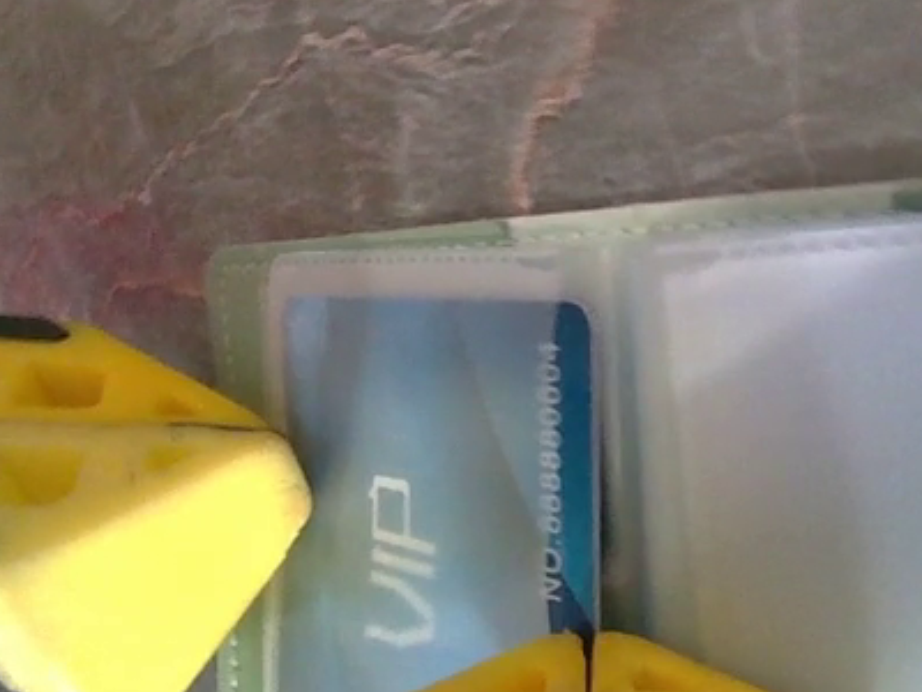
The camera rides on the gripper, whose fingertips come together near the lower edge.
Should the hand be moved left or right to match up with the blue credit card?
Left
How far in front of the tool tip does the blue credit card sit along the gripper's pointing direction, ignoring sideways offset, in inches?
0.9 inches
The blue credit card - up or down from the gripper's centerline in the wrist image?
Up
